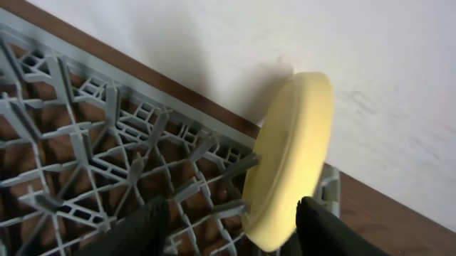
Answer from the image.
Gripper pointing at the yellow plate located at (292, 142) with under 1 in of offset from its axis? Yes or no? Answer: no
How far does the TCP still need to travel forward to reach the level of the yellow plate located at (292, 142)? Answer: The yellow plate located at (292, 142): 0.080 m.
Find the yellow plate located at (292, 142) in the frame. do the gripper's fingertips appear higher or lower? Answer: The gripper's fingertips are lower in the frame.
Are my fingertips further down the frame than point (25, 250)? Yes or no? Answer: No.
